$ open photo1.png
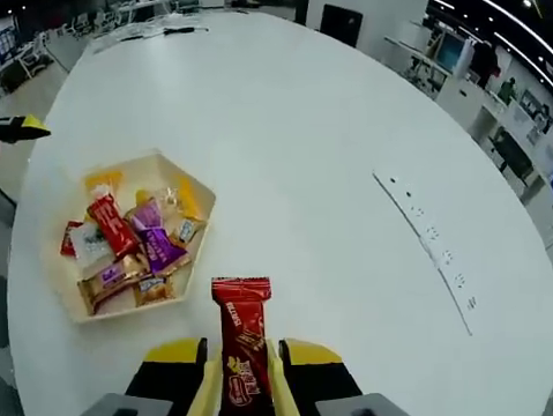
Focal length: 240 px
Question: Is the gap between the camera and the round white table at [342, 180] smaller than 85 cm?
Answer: yep

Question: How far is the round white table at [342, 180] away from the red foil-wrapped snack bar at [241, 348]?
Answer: 28.3 cm

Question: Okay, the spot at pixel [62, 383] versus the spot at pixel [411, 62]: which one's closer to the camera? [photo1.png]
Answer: the spot at pixel [62, 383]

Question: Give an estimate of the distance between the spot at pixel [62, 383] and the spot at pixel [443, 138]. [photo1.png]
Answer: 87.9 cm

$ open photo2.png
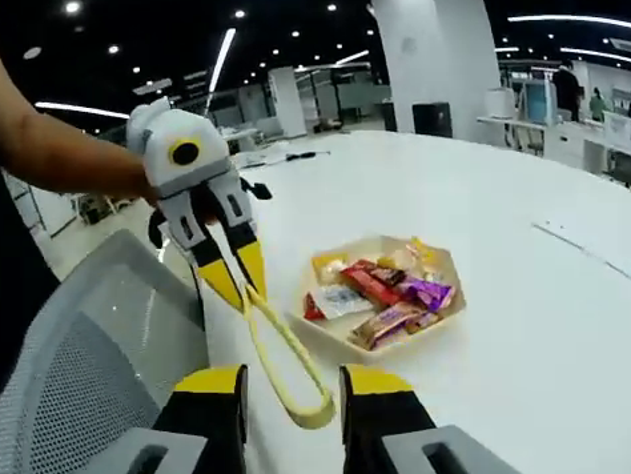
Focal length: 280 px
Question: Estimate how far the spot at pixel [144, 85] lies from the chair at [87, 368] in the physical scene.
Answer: 625.8 cm

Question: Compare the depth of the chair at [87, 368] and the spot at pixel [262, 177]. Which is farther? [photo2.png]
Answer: the spot at pixel [262, 177]

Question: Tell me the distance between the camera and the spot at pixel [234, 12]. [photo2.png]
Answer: 290.9 cm

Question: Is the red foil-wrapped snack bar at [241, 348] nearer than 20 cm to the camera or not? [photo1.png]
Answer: yep

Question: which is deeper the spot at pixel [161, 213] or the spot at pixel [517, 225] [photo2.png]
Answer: the spot at pixel [517, 225]

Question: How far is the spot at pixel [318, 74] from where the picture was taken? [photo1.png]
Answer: 59.6 cm

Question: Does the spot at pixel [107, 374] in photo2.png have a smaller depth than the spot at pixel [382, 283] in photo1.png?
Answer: yep

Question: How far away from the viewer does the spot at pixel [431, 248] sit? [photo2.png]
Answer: 36.1 cm

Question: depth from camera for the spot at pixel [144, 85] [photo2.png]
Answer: 439.9 cm

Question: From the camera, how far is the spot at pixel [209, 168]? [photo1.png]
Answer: 32.5 cm

